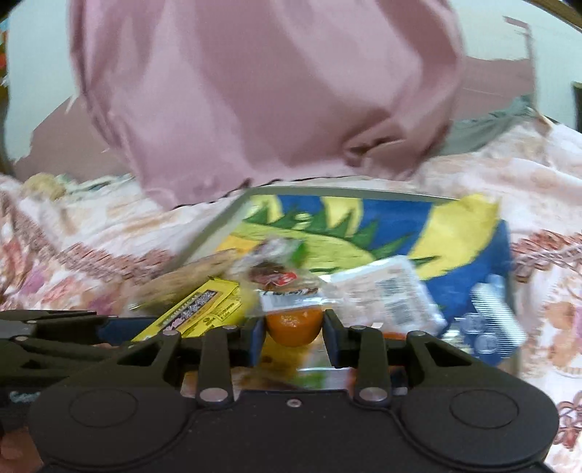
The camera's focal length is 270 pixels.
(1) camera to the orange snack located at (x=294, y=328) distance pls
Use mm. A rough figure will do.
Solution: 122 millimetres
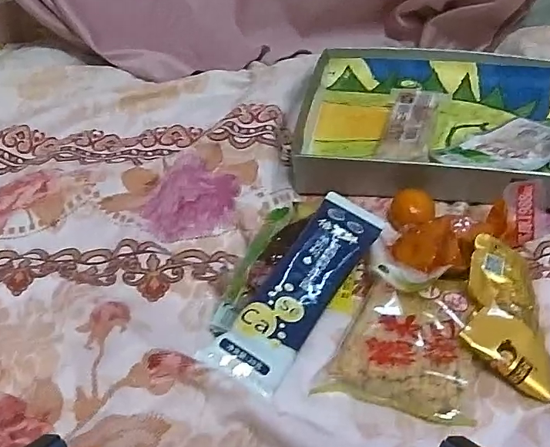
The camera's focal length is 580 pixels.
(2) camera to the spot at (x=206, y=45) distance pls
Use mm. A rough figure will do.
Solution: 799 millimetres
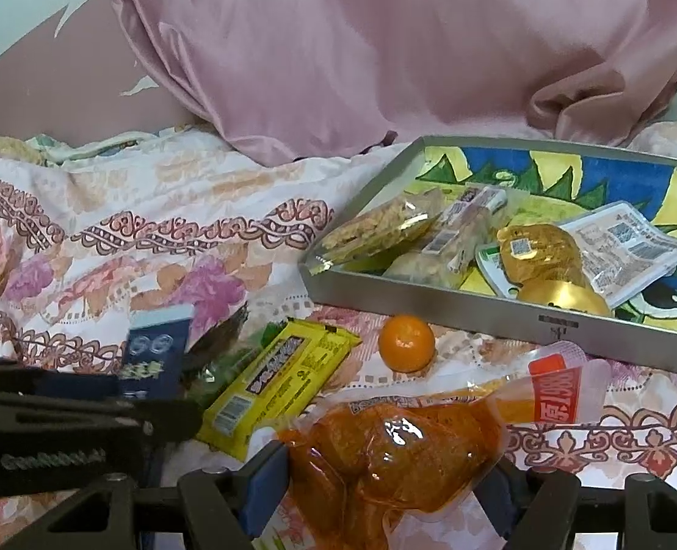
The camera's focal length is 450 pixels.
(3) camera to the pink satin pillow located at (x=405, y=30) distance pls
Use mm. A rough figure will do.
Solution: 592 millimetres
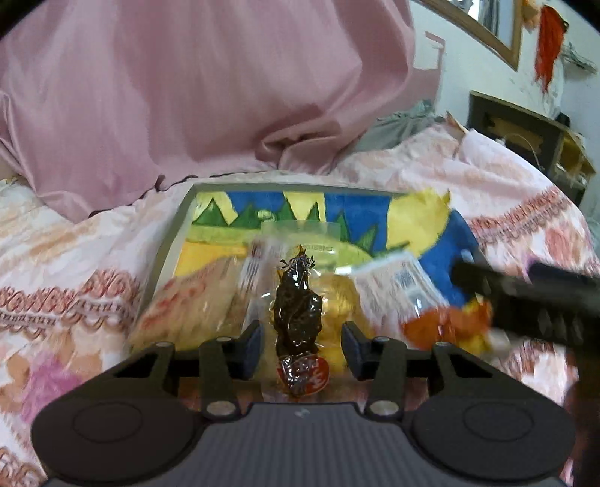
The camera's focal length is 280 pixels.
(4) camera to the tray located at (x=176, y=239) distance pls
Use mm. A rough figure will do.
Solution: 280 millimetres
